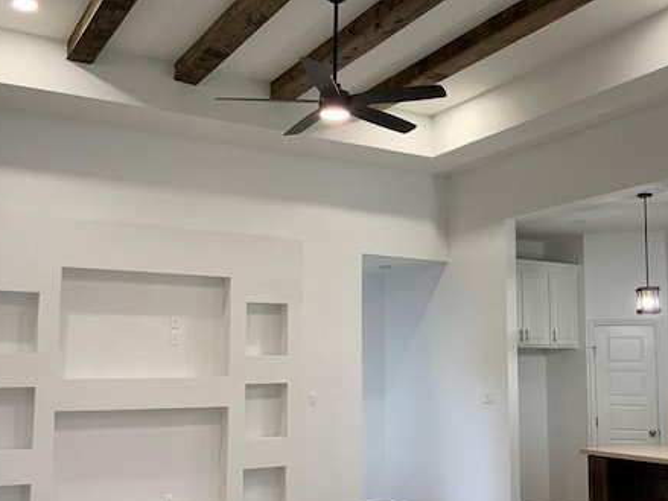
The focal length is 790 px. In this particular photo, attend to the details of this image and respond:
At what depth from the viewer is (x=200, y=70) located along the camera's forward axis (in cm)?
603

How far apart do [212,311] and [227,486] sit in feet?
4.74

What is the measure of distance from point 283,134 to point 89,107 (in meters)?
1.45

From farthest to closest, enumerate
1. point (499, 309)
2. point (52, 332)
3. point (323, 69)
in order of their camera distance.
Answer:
1. point (499, 309)
2. point (52, 332)
3. point (323, 69)

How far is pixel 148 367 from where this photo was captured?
6416mm

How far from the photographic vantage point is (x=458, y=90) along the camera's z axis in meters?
6.60

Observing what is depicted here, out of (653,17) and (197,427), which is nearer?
(653,17)

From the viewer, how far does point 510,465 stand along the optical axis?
269 inches

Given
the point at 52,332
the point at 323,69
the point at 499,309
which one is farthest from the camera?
the point at 499,309

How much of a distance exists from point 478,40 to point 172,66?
7.73ft

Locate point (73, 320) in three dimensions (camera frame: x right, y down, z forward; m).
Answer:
(-1.99, 0.54, 6.21)

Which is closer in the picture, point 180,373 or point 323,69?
point 323,69

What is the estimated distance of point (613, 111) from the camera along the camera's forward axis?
596cm

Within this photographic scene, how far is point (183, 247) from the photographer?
652cm

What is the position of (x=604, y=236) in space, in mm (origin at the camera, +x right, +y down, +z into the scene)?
(2852, -147, 8169)

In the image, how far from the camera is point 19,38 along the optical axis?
573 cm

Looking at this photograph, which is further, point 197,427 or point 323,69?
point 197,427

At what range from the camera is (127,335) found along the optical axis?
20.9ft

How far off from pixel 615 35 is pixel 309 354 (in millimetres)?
3623

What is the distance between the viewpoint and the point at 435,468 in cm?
777

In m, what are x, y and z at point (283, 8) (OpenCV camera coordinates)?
(-0.32, -1.56, 5.24)

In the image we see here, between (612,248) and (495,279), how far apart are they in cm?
175

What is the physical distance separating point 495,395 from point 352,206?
2187 millimetres
